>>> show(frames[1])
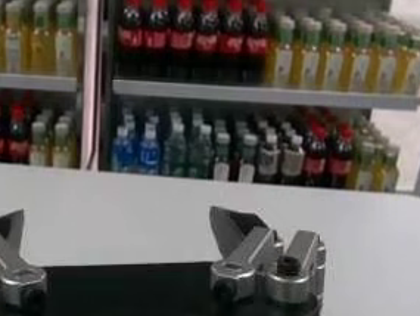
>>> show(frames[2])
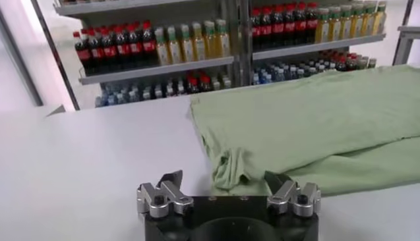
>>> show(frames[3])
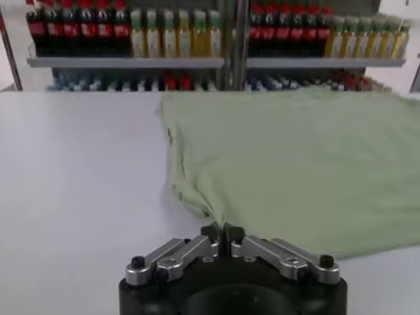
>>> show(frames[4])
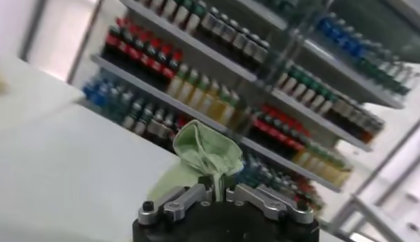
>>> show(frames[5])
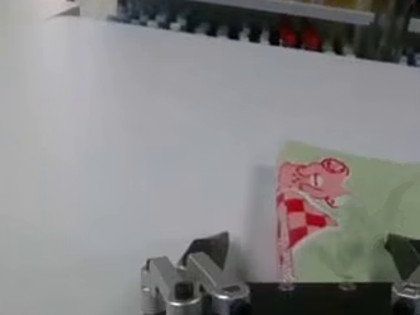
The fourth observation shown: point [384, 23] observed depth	1.56 metres
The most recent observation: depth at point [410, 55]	1.45 metres
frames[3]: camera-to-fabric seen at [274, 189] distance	0.33 metres
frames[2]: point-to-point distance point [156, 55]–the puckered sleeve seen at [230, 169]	1.15 metres
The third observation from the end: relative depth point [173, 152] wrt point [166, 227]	0.12 metres
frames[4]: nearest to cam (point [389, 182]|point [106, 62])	Point [106, 62]
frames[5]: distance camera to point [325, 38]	1.51 metres
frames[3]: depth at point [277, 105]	0.58 metres
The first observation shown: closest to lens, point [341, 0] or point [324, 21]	Point [324, 21]
